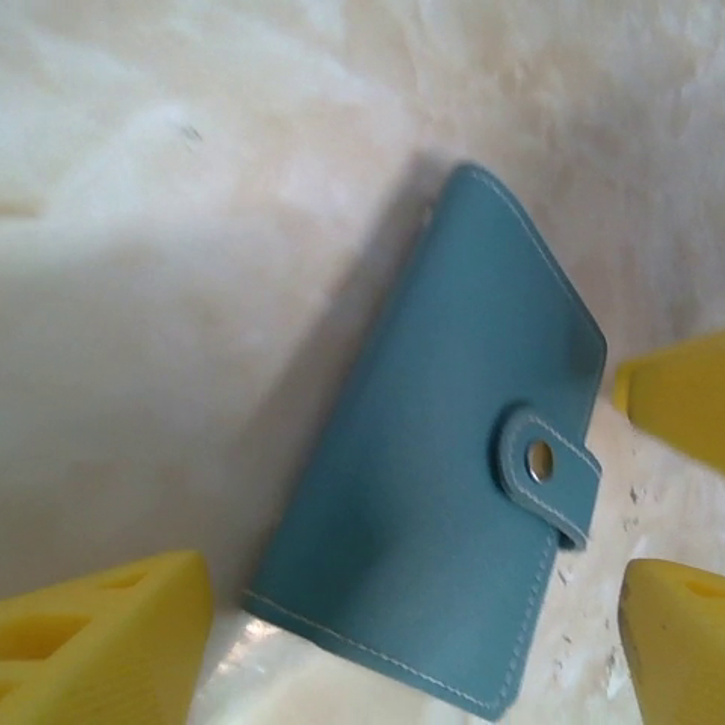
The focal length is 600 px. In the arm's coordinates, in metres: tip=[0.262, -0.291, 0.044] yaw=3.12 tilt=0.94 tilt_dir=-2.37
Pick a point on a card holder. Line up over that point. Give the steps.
Card holder: at (437, 438)
Going straight down, the gripper lands at: (355, 570)
Offset right in the image ≈ 0.018 m
Offset up in the image ≈ 0.023 m
Image right, in the arm's axes = (cos(yaw), sin(yaw)) = (cos(3.12), sin(3.12)) = (-1.000, 0.022)
Image up, in the arm's axes = (-sin(yaw), cos(yaw)) = (-0.022, -1.000)
Move = offset right × image right + offset up × image up = 0.018 × (-1.000, 0.022) + 0.023 × (-0.022, -1.000) = (-0.019, -0.023) m
Goal = tip + move = (0.262, -0.291) + (-0.019, -0.023) = (0.243, -0.314) m
Distance to move = √((-0.019)² + (-0.023)²) = 0.030 m
Lined up before the move (within 0.02 m)? 0.030 ≥ 0.02, so no
